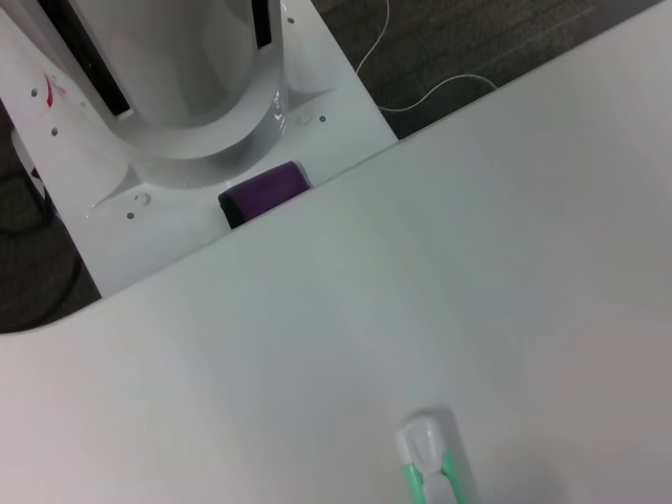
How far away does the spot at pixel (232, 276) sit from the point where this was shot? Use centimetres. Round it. 22 cm from the camera.
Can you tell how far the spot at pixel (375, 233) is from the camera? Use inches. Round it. About 9 in.
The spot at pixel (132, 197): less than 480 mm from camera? No
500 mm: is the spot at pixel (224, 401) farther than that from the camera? No
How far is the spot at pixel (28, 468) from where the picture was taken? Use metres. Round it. Roughly 0.21 m.
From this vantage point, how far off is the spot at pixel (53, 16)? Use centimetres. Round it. Depth: 46 cm.
